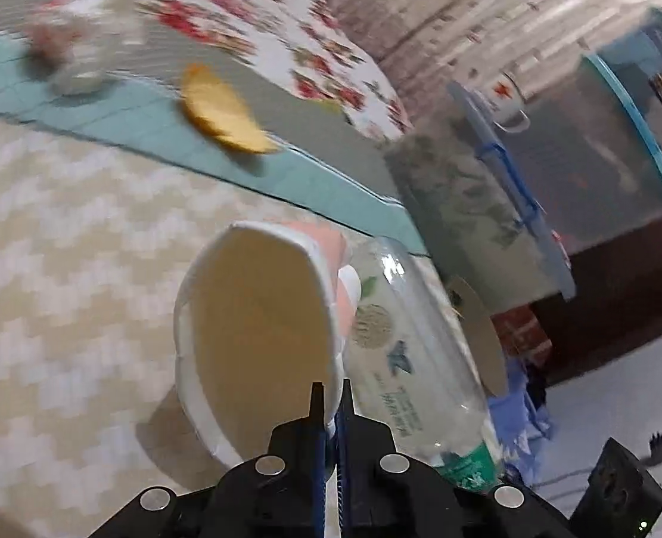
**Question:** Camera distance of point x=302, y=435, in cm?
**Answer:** Estimated at 8.6 cm.

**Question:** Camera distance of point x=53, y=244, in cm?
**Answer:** Estimated at 12.0 cm.

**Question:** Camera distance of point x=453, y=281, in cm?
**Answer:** Estimated at 57.9 cm.

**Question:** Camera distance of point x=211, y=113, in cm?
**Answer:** Estimated at 24.3 cm.

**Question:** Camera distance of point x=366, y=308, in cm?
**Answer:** Estimated at 21.4 cm.

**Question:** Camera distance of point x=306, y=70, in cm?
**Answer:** Estimated at 74.9 cm.

